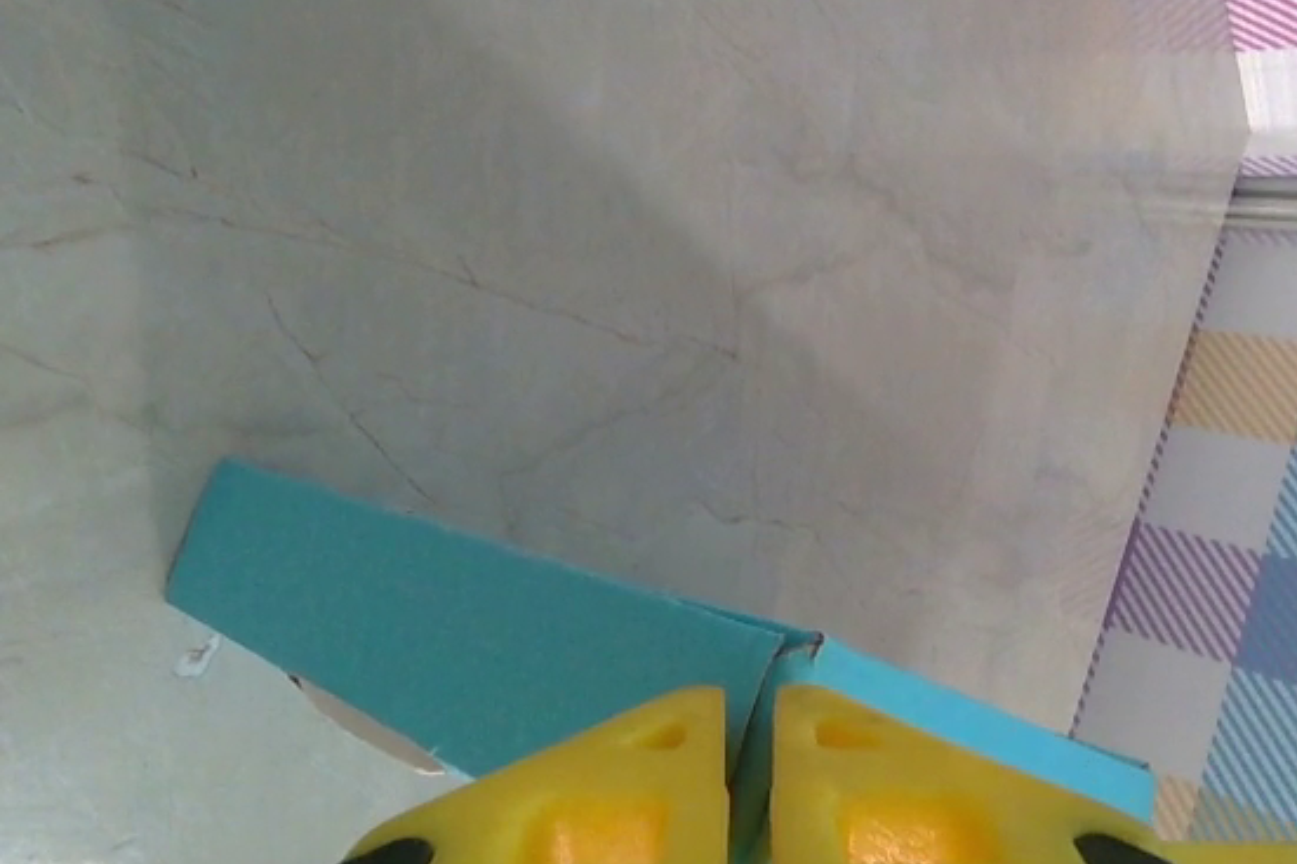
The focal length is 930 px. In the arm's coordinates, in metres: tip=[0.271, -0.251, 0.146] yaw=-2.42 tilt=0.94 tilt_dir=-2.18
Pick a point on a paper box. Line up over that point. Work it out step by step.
Paper box: pixel (471, 622)
Going straight down, the gripper lands at: (516, 634)
Error right in the picture ≈ 0.002 m
Error up in the picture ≈ -0.003 m
Picture right, in the arm's axes = (cos(yaw), sin(yaw)) = (cos(-2.42), sin(-2.42)) = (-0.751, -0.661)
Picture up, in the arm's axes = (-sin(yaw), cos(yaw)) = (0.661, -0.751)
Move = error right × picture right + error up × picture up = 0.002 × (-0.751, -0.661) + (-0.003) × (0.661, -0.751) = (-0.003, 0.001) m
New position = tip + move = (0.271, -0.251) + (-0.003, 0.001) = (0.268, -0.250) m
Distance to move = √((-0.003)² + 0.001²) = 0.003 m
Lined up before moving (within 0.02 m)? 0.003 < 0.02, so yes
